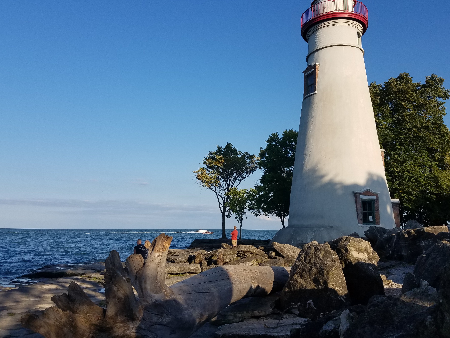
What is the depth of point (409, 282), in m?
5.82
